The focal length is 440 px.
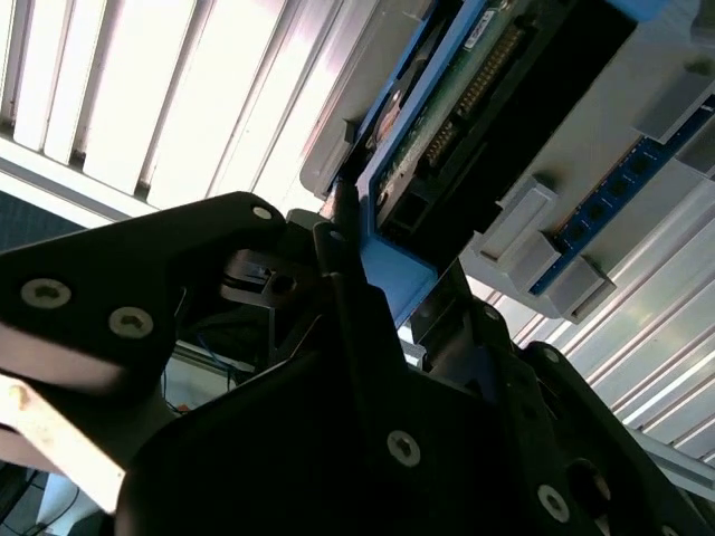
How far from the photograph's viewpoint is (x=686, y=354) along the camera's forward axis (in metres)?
0.335

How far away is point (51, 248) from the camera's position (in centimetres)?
7.3

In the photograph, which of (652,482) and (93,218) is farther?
(93,218)

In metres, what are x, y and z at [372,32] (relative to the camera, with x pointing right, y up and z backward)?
(0.008, 0.120, -0.226)

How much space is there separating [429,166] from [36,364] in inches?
3.64

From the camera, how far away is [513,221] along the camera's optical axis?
264mm

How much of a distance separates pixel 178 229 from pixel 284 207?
0.624ft

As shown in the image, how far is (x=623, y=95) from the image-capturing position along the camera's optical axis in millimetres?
235

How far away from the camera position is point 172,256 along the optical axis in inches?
3.28

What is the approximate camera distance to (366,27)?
0.738 ft

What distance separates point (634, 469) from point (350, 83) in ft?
0.691

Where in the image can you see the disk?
[447,112]

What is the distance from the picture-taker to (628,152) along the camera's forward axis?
0.818 ft

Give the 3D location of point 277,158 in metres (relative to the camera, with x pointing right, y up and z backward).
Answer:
(-0.046, 0.064, -0.261)

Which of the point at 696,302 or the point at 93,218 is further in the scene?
the point at 696,302

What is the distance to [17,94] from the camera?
0.803 ft

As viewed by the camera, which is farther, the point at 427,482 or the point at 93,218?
the point at 93,218

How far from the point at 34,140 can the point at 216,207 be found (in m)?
0.229
